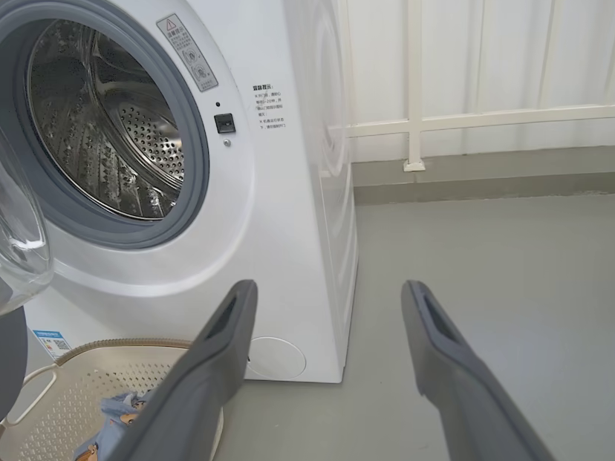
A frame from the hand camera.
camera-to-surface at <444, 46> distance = 103.2 cm
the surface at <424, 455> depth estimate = 49.7 cm
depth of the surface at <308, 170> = 41.7 cm
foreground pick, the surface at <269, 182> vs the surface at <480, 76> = the surface at <269, 182>
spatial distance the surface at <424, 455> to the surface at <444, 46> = 101.8 cm
